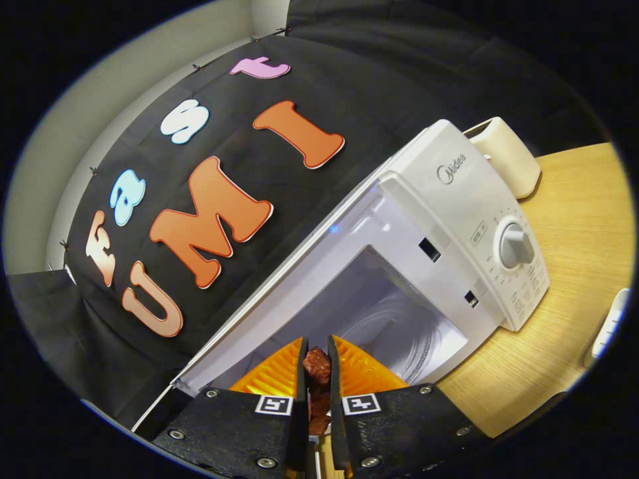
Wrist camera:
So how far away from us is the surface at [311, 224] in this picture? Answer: 548 millimetres
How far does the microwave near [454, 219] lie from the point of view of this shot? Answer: 112 millimetres
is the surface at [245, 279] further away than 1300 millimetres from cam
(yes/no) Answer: No
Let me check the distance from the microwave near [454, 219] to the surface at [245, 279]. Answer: 538 millimetres
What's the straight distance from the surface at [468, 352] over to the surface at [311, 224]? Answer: 469 millimetres
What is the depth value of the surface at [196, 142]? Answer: 535 millimetres
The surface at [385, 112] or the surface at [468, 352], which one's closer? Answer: The surface at [468, 352]
